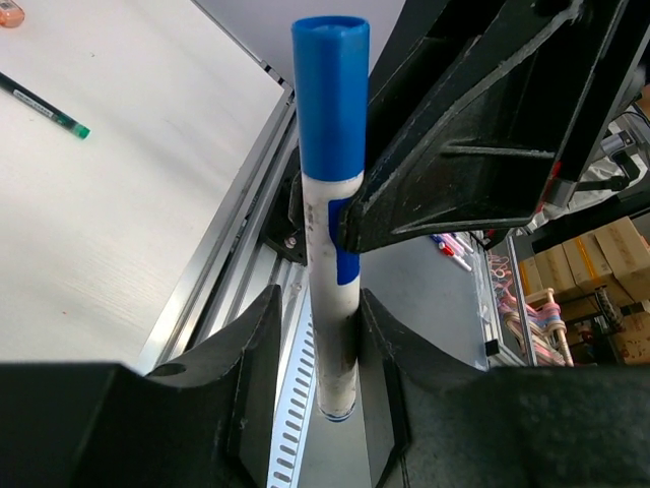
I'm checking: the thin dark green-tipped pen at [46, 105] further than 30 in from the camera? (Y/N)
N
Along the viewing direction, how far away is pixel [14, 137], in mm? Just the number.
310
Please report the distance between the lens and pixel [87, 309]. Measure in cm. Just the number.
29.2
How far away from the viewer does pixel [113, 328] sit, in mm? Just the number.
299
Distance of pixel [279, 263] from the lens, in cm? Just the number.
45.9
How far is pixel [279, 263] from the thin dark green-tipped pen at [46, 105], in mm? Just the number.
264
